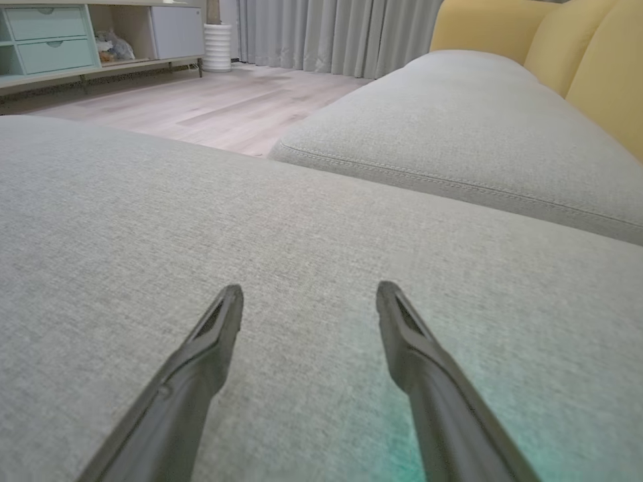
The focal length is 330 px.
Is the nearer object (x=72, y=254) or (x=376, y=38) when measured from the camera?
(x=72, y=254)

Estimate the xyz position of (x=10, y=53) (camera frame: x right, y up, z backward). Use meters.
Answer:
(-1.524, 0.929, -1.550)

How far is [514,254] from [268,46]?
157.55 inches

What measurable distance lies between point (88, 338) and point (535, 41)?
8.426 feet

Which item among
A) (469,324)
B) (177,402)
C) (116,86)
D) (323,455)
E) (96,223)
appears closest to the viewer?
(177,402)

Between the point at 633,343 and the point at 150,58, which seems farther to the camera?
the point at 150,58

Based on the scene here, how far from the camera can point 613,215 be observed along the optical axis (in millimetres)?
373

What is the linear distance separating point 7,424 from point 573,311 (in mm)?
209

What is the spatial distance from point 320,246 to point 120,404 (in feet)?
0.351

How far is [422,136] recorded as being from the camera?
0.464m

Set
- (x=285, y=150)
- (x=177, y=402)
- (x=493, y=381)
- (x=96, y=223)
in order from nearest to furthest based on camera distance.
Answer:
(x=177, y=402) < (x=493, y=381) < (x=96, y=223) < (x=285, y=150)

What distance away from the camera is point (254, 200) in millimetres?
209

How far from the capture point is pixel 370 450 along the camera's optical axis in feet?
0.283

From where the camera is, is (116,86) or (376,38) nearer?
(116,86)

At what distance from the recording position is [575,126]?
59.7cm

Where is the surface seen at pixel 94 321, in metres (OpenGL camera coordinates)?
(-0.083, -0.029, -0.114)

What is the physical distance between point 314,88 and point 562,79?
1904 millimetres

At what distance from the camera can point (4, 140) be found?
0.917ft

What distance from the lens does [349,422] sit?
9.2cm

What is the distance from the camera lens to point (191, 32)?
2556 mm

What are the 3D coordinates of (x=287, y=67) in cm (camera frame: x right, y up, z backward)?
(-35.8, 181.4, -359.8)

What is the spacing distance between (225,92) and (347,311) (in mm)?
2597

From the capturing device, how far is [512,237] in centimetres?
20.1
